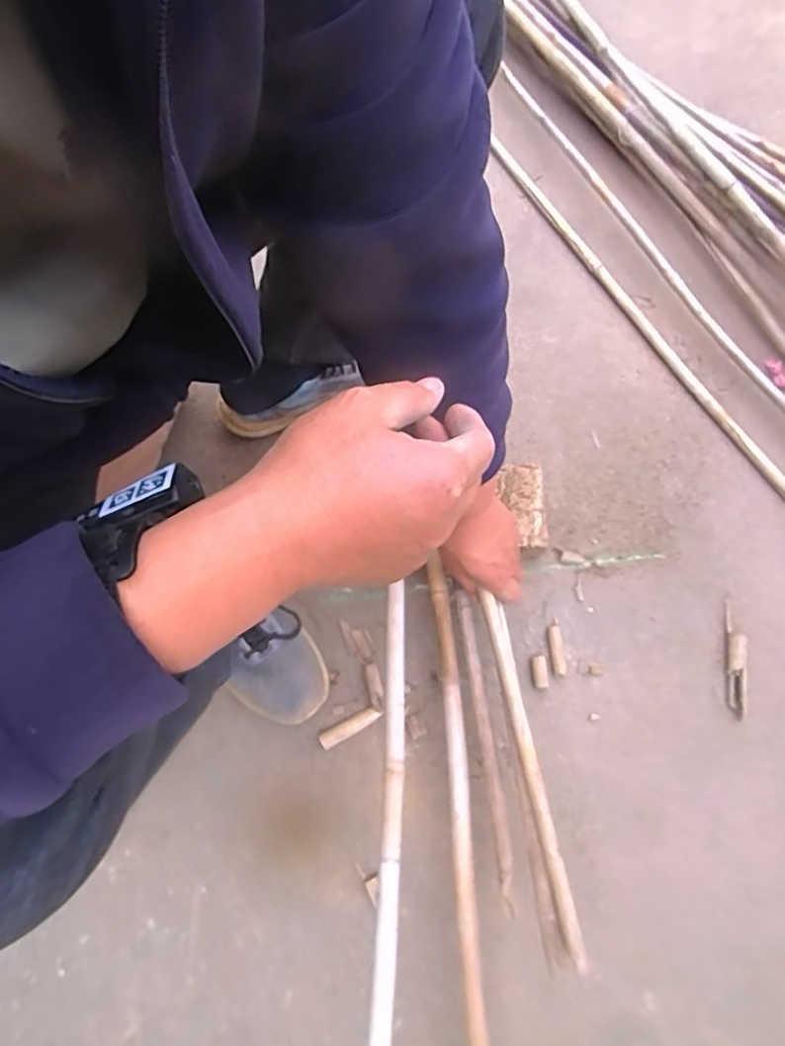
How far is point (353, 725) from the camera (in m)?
0.67
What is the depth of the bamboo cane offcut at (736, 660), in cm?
69.8
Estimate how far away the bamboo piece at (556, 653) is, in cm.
70.9
